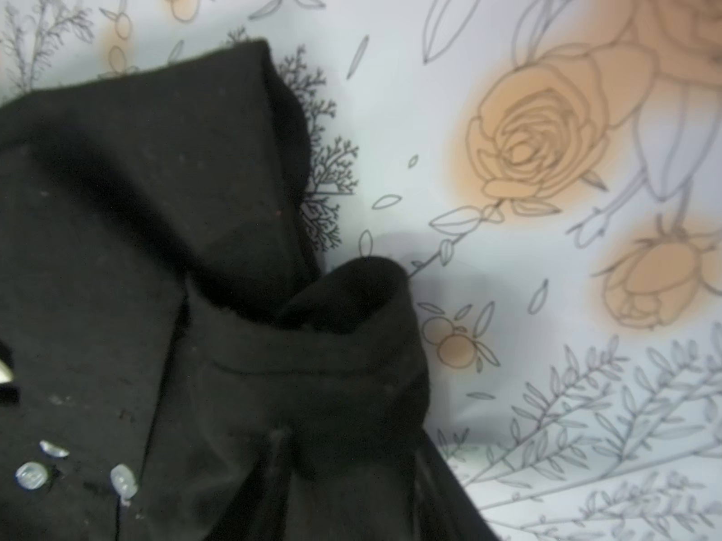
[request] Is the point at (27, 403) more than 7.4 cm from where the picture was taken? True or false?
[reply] true
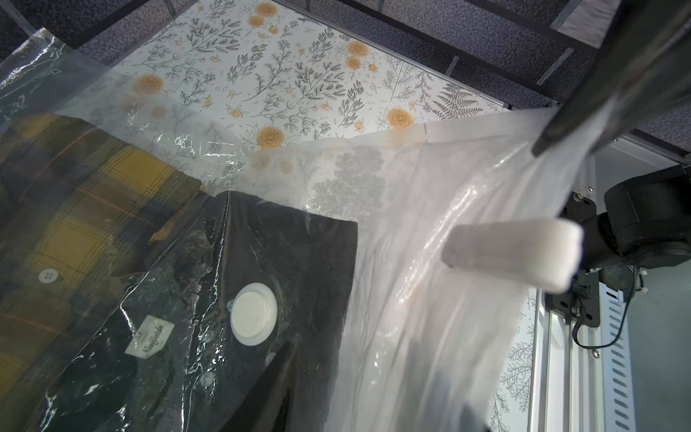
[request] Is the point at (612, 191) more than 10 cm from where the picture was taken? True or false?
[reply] true
